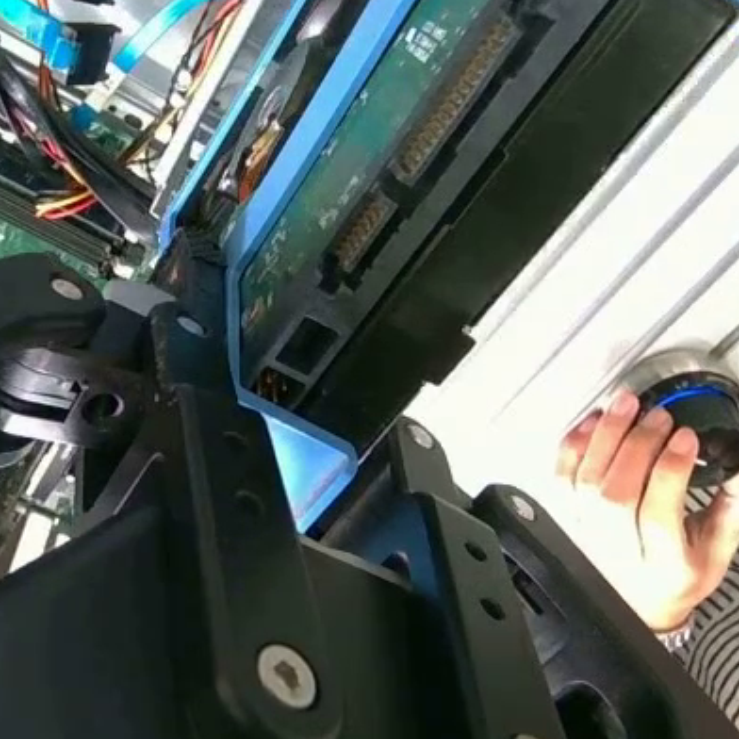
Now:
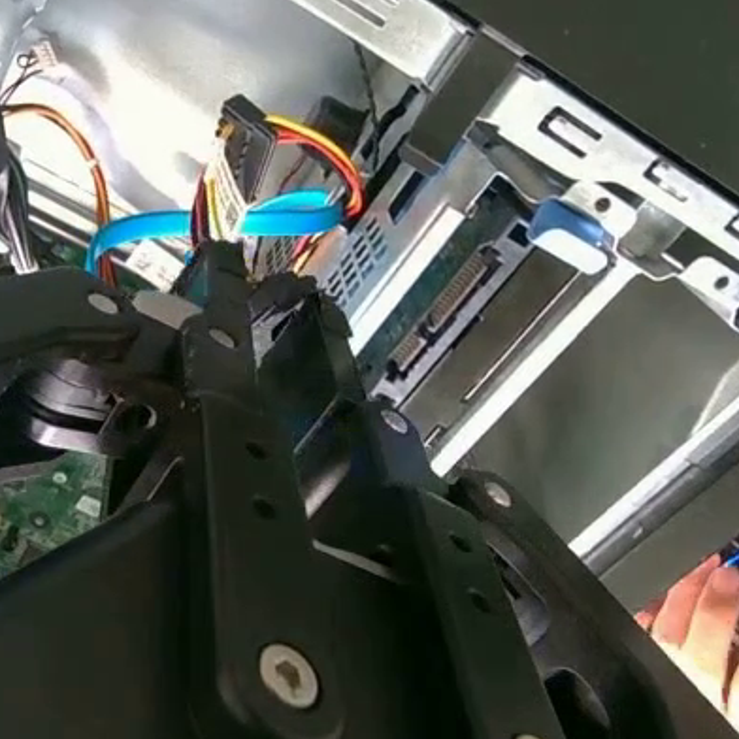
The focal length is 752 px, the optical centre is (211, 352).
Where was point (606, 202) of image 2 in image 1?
out of view
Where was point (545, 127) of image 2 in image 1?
out of view
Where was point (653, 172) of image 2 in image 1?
out of view
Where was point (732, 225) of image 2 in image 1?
out of view
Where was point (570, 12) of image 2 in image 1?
out of view
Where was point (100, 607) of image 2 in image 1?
on the gripper
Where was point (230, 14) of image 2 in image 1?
out of view
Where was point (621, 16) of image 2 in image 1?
out of view
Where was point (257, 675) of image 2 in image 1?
on the gripper
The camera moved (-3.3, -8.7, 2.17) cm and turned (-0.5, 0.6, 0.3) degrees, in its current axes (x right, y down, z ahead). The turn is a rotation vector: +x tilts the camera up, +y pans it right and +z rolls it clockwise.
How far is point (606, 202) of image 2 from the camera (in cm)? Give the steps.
Same point in image 1: out of view, so can't triangulate
Depth by eye ≈ 15.8 cm
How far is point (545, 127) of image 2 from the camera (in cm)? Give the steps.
Same point in image 1: out of view, so can't triangulate
Depth by eye ≈ 14.0 cm
